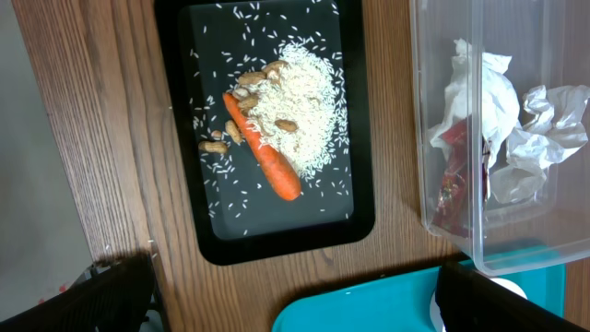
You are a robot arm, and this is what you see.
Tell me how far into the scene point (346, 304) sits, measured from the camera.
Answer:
Close to 38.1 cm.
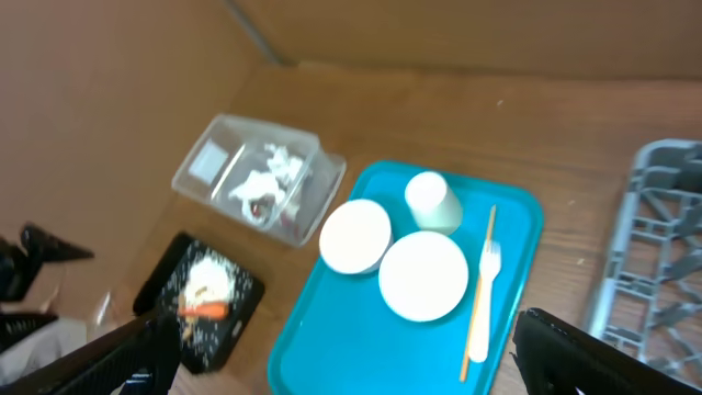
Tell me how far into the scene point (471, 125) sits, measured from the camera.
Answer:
Close to 60.1 cm.
